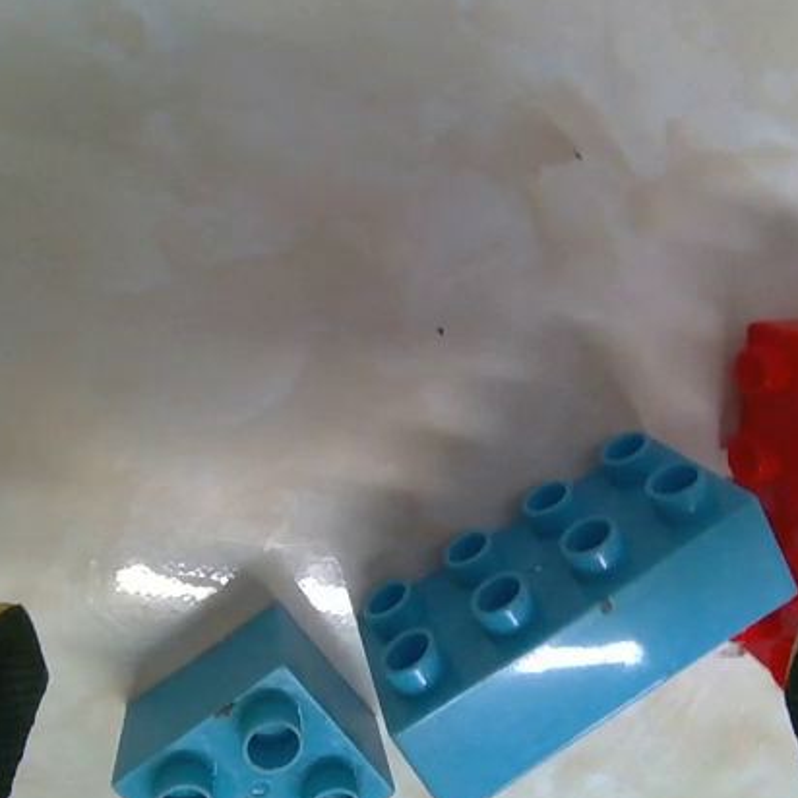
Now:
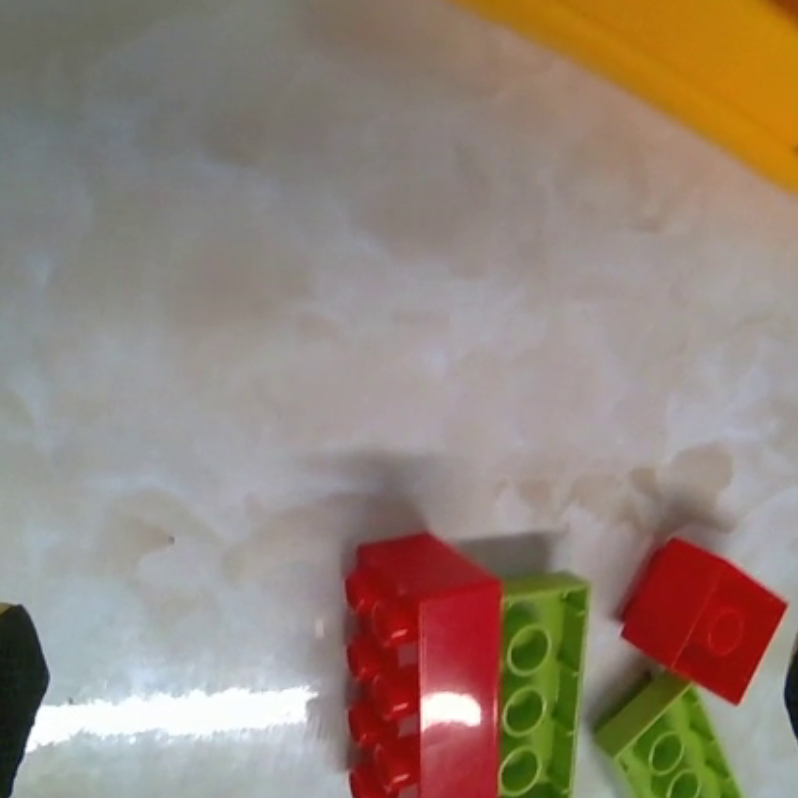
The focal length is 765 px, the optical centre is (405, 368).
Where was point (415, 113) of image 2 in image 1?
out of view
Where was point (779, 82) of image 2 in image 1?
out of view
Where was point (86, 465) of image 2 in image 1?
[498, 30]
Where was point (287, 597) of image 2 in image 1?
[692, 268]
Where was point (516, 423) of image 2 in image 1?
out of view
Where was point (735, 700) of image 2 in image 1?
out of view
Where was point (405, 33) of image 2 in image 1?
out of view
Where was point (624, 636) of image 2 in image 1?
out of view
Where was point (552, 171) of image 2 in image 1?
out of view
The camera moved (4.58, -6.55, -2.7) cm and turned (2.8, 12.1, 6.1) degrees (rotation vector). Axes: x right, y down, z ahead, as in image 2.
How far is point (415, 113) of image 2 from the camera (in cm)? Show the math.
In image 1: out of view, so can't triangulate
Estimated depth ≈ 16.8 cm
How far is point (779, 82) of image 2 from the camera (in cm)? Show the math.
In image 1: out of view, so can't triangulate
Estimated depth ≈ 16.0 cm
